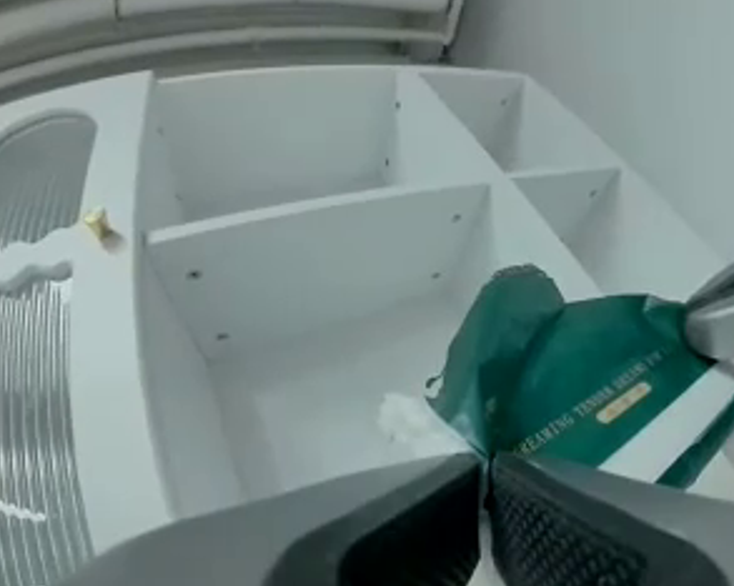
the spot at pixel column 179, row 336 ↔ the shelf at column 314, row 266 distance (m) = 0.16
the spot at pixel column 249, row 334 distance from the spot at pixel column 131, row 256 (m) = 0.22
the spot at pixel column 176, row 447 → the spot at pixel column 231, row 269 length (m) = 0.19
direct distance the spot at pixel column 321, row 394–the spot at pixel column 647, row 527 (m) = 0.49
